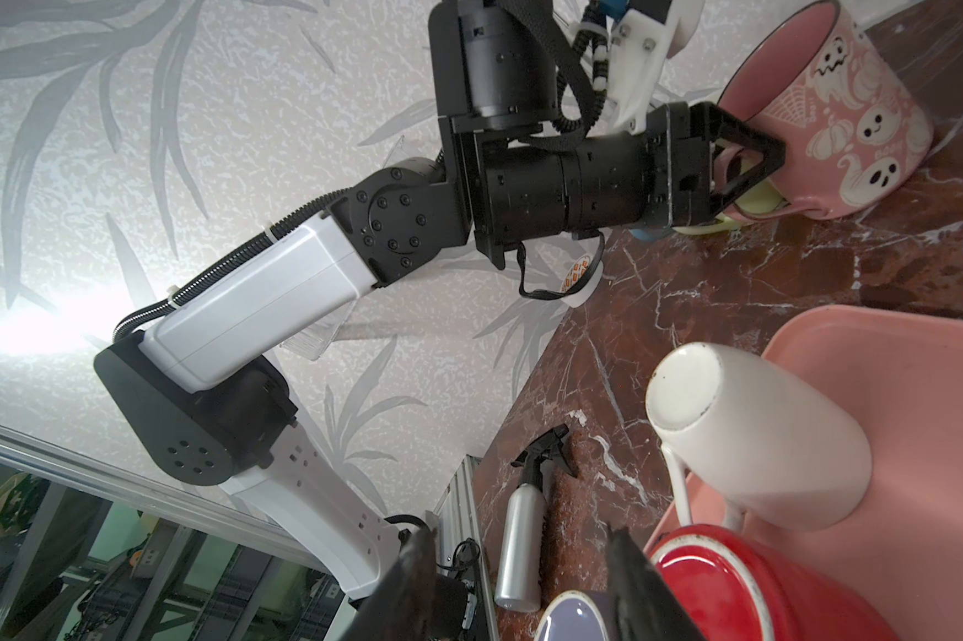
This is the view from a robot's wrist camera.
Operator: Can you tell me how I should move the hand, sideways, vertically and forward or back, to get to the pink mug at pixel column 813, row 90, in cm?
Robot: 18.9 right, 11.0 up, 20.7 forward
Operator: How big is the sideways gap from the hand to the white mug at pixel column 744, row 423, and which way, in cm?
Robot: 11.6 right
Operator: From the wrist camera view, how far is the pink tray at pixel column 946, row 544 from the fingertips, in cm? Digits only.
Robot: 21.5
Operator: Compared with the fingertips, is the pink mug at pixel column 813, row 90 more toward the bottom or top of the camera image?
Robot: top
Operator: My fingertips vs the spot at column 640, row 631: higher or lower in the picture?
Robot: higher
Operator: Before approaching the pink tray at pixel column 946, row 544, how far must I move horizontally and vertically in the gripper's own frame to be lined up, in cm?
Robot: 19.8 right, 6.9 down
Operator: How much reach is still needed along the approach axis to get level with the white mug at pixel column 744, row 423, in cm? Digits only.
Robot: 8.4
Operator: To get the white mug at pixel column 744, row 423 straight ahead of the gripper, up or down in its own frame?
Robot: down
